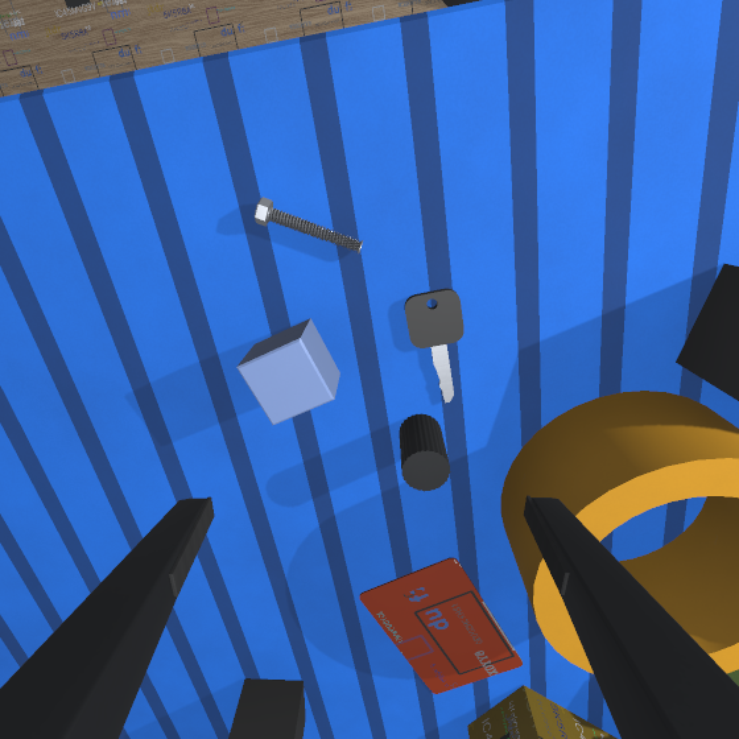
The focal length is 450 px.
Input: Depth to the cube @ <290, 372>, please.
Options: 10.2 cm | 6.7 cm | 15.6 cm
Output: 15.6 cm
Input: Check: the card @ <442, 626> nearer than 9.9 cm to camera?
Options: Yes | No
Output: No
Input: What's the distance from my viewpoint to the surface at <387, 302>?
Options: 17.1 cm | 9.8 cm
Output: 17.1 cm
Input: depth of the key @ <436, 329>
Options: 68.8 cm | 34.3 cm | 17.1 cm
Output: 17.1 cm
